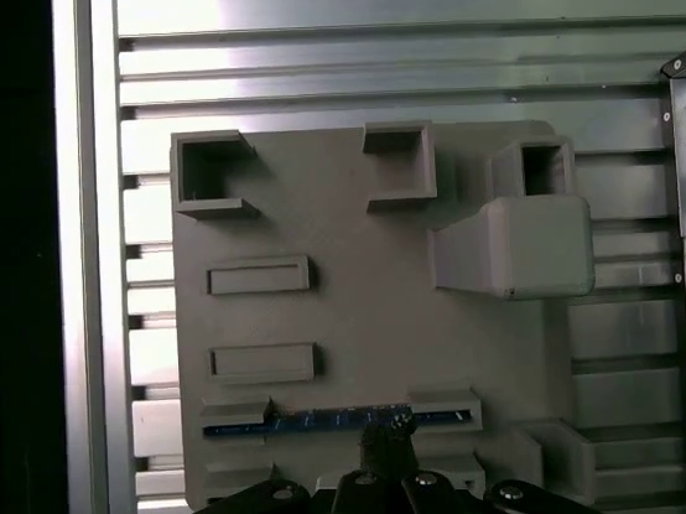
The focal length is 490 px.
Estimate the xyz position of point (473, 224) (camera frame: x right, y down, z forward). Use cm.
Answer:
(4.2, -1.0, 15.8)

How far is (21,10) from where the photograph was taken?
3.555 ft

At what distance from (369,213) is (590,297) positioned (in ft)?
0.451

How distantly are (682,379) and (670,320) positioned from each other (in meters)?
0.034

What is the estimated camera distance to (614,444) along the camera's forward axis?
0.907ft

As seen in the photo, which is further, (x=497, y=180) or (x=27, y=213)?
(x=27, y=213)

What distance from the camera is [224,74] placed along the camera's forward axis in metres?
0.282

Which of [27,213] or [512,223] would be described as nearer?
[512,223]

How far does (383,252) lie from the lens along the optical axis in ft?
0.891

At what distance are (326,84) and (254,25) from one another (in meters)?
0.054

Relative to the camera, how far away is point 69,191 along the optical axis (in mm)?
279

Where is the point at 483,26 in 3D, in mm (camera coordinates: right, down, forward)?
(82, -135, 282)

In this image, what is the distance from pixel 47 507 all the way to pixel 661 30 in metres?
1.314

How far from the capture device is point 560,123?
28.1 centimetres

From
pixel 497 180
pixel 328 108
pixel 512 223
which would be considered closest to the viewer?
pixel 512 223

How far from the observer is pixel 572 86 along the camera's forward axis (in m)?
0.281

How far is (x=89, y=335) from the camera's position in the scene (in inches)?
10.97

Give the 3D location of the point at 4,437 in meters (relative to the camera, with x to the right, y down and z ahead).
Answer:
(-0.732, 0.391, 1.071)

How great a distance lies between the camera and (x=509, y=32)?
28.2 centimetres

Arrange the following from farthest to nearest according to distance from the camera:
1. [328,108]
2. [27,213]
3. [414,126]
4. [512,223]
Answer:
1. [27,213]
2. [328,108]
3. [414,126]
4. [512,223]

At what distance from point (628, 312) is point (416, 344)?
0.413ft

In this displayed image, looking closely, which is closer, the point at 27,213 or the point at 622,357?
the point at 622,357

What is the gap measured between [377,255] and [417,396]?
7.9 centimetres
